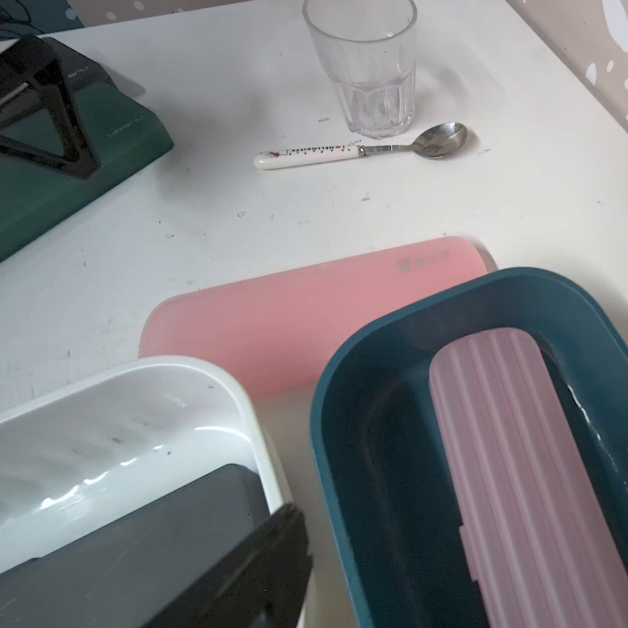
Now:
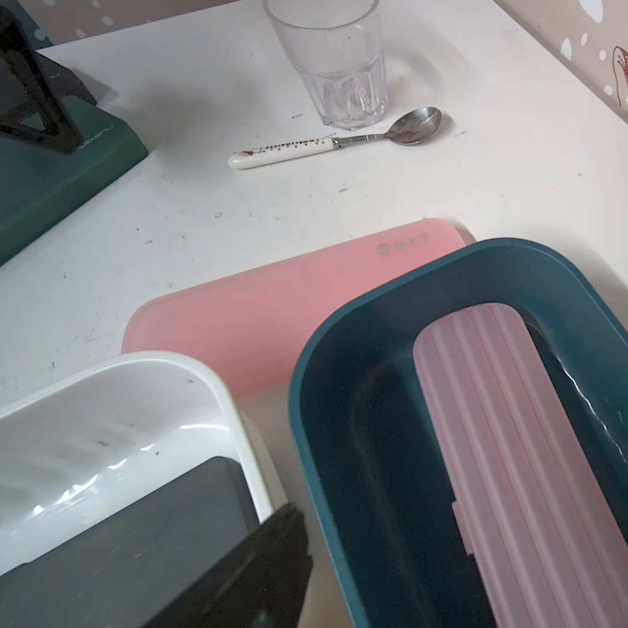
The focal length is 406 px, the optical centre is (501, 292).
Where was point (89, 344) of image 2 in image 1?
[106, 336]
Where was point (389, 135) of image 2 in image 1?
[414, 147]
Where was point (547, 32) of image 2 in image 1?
[574, 55]
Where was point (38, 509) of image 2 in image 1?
[48, 502]
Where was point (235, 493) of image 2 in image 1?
[248, 503]
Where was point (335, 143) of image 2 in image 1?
[360, 151]
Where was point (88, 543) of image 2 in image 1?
[99, 542]
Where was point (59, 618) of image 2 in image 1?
[66, 617]
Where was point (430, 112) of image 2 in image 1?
[457, 128]
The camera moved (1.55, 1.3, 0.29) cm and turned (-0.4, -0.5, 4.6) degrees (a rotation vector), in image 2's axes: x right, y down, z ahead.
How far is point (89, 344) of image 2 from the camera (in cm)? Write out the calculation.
Match in image 1: (106, 336)
Lens distortion: small
With the camera's turn undone = (106, 336) rotated by (0.4, 0.5, -4.6) degrees = (118, 364)
Disparity in x = 118 - 89 = 29 px
Pixels from centre = 118 - 501 = -383 px
Depth = (focal length · move right - pixels from centre · move ahead) / disparity = (406 · 1.55 - (-383) · 0.29) / 29 = (629.3 - (-111.07)) / 29 = 740.37 / 29 = 25.5 cm
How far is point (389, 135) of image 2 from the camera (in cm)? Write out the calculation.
Match in image 1: (414, 147)
Lens distortion: small, but non-square pixels can throw off triangulation
Estimated depth ≈ 36.2 cm
